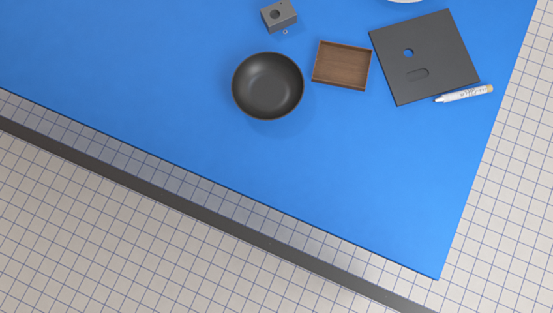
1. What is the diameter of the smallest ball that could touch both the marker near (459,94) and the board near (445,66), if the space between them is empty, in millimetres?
6 millimetres
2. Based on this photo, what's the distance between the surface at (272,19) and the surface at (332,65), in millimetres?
172 millimetres
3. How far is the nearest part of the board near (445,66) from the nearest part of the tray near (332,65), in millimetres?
8 millimetres
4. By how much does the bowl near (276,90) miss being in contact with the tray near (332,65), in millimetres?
26 millimetres
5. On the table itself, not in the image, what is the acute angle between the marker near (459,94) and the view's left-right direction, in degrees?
13 degrees
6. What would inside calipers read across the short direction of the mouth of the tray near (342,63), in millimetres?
92 millimetres
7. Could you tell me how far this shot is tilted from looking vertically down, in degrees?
13 degrees
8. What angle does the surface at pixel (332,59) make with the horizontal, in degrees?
0 degrees
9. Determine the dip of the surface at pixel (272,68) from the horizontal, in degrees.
33 degrees
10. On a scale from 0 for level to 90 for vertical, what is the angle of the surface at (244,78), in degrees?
39 degrees
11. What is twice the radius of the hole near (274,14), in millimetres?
24 millimetres
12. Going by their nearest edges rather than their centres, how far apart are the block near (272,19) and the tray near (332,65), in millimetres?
74 millimetres
